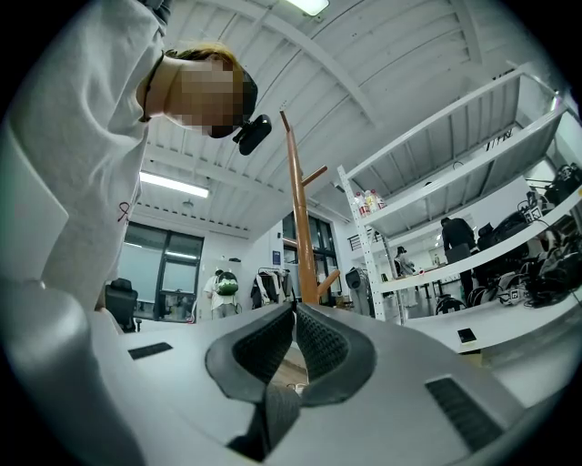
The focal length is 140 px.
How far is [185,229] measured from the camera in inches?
115.96

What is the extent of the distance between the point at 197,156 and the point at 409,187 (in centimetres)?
256.5

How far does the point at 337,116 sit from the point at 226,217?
9.781ft

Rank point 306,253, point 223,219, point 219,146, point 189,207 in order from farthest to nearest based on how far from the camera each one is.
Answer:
point 223,219, point 189,207, point 219,146, point 306,253

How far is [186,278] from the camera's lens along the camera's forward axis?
2.705 m

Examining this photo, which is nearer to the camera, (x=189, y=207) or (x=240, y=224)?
(x=189, y=207)

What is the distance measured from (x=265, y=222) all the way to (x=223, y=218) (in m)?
1.110

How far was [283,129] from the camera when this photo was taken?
1480 mm

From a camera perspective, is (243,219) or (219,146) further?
(243,219)

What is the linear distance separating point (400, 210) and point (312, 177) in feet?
2.131

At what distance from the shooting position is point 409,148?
701 millimetres

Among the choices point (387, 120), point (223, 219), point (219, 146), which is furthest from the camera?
point (223, 219)

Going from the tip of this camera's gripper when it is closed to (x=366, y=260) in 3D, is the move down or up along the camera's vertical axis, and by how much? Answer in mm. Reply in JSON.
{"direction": "down", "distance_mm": 107}

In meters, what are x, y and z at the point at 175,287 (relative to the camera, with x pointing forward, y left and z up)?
(2.476, 2.688, -1.246)

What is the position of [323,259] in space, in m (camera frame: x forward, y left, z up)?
(6.026, -1.394, -1.204)

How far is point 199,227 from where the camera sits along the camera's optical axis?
3.012m

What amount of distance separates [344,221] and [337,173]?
20.779 feet

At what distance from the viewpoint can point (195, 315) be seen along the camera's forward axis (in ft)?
7.453

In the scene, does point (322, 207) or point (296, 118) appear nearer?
point (296, 118)

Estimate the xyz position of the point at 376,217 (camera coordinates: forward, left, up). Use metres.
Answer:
(0.742, -0.500, 0.097)

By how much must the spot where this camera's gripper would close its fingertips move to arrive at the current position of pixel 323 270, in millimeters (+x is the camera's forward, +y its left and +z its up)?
(5676, -1356, -1590)

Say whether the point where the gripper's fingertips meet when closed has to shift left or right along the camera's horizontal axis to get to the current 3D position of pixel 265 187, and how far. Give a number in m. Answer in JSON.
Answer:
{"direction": "left", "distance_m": 0.466}

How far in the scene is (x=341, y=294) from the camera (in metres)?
6.017

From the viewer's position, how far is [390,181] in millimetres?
1031

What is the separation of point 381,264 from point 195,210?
7.706 m

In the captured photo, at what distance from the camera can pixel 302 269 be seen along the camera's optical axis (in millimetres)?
258

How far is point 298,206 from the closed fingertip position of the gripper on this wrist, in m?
0.244
